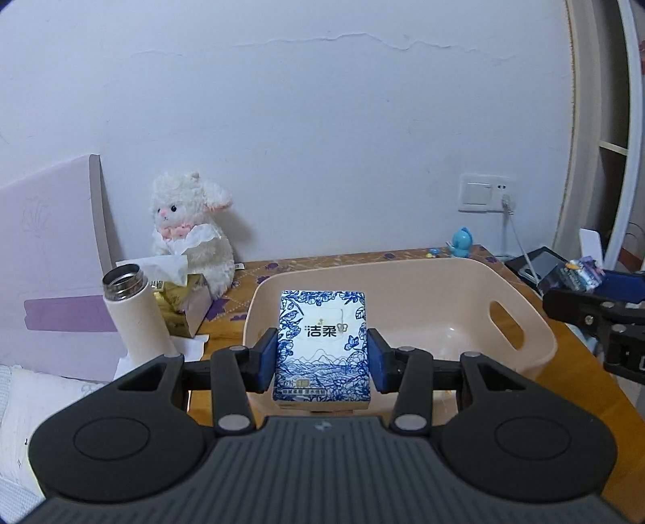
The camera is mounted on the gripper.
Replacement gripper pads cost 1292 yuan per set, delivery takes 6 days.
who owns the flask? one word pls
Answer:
Unknown
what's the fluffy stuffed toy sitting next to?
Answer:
It's sitting next to the tissue box, by the wall.
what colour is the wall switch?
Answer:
White
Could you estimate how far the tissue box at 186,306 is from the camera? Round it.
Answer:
From the lens, the tissue box at 186,306 is about 41 cm away.
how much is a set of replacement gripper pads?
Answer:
A set of replacement gripper pads costs 1292 yuan.
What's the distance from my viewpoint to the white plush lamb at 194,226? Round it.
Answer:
From the look of it, the white plush lamb at 194,226 is 48 cm from the camera.
